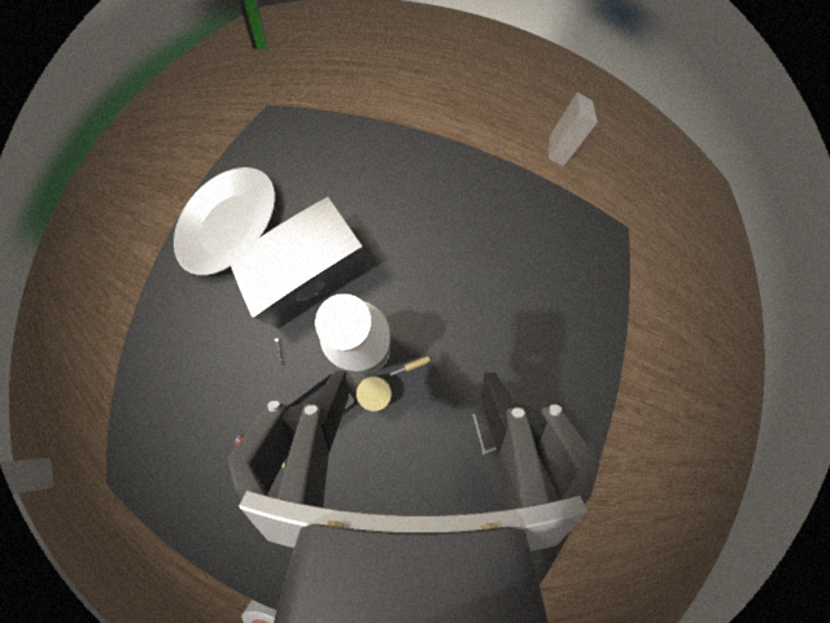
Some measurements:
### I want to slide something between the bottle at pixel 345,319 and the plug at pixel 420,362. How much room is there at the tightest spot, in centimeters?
1.1

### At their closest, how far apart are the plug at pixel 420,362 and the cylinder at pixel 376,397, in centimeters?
0.8

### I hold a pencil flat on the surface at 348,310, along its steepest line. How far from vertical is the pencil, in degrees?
90

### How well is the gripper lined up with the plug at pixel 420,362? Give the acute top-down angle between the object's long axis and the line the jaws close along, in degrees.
23

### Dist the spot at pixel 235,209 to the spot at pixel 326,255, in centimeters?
21.1

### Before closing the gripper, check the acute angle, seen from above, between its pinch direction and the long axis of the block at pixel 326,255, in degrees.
36

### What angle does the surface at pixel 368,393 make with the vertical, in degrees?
90

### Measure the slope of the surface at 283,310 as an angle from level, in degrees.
90

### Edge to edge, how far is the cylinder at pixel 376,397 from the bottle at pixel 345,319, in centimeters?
0.6

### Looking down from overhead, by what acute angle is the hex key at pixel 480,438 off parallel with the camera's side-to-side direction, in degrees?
74

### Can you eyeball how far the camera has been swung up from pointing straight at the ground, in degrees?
14

